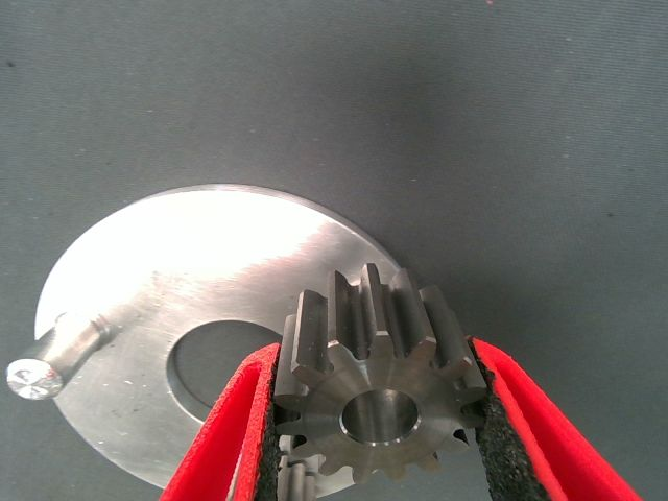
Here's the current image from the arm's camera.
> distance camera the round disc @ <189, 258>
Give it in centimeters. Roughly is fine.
12 centimeters
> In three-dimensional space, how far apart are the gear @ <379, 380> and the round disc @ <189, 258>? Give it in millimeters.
73 millimeters
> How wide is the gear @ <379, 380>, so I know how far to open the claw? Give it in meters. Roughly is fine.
0.04 meters
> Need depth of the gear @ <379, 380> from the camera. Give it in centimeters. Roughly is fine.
8 centimeters
